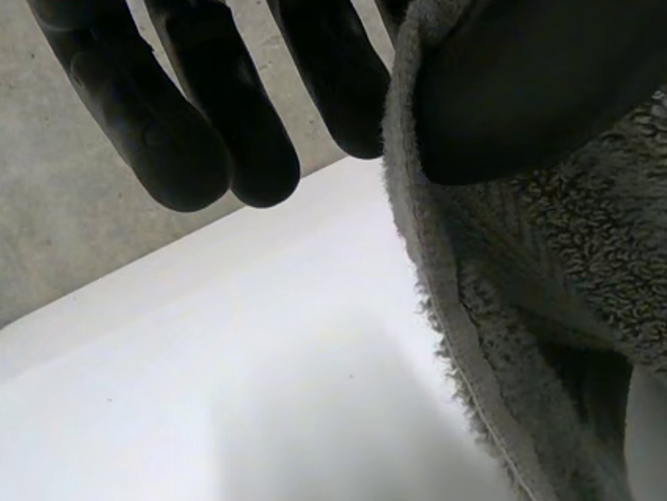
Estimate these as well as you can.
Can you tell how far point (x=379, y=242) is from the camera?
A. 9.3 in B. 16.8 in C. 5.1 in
B. 16.8 in
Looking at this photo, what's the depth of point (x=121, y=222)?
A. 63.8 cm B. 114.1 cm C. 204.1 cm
A. 63.8 cm
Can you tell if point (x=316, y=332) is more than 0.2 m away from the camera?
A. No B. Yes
B. Yes
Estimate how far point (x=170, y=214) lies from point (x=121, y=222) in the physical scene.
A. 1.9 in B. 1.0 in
A. 1.9 in
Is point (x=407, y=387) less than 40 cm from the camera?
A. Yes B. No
A. Yes
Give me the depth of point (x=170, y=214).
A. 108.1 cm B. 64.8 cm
B. 64.8 cm
